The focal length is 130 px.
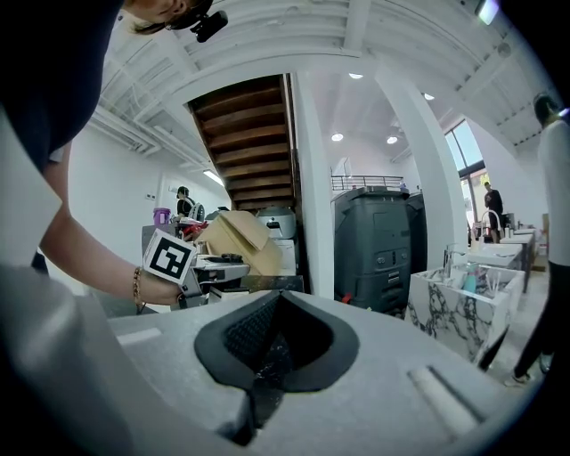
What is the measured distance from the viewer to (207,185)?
3380 millimetres

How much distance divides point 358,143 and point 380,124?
125.6cm

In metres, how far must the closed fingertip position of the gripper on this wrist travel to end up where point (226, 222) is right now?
0.562

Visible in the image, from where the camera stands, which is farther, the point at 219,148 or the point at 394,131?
the point at 394,131

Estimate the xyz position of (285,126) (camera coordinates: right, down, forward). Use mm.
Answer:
(17, -1264, 1496)

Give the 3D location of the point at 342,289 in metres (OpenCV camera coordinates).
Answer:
(0.427, 0.473, 0.884)

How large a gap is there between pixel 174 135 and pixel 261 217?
198.9 cm

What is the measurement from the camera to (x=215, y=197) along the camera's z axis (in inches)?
145.11

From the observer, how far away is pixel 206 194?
3333mm

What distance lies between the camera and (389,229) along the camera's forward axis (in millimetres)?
773

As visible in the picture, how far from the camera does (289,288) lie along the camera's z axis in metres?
0.444

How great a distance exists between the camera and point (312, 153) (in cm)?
81.6

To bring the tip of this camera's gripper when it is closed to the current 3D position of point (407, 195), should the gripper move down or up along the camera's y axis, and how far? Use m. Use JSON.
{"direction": "up", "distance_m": 0.275}

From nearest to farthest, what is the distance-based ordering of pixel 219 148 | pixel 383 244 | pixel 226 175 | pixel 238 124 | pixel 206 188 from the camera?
1. pixel 383 244
2. pixel 238 124
3. pixel 219 148
4. pixel 226 175
5. pixel 206 188

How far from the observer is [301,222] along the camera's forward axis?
2.401 metres

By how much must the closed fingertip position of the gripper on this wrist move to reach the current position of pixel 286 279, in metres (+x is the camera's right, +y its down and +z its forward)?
(0.016, 0.175, 0.438)

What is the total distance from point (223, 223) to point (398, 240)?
1093 mm

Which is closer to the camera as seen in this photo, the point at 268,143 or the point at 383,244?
the point at 383,244

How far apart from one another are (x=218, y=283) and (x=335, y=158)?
5.840 meters

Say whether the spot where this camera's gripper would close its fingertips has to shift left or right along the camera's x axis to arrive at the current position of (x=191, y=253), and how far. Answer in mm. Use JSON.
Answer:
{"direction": "left", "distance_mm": 139}

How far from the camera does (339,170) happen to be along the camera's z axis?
16.068ft

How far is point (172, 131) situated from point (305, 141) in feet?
6.985

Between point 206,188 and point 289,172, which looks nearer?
point 289,172

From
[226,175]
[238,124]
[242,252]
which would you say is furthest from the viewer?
[226,175]

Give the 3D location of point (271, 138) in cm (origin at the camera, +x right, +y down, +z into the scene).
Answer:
(-17.8, -119.5, 165.3)

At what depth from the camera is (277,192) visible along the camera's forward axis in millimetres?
2367

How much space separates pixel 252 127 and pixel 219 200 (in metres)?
2.860
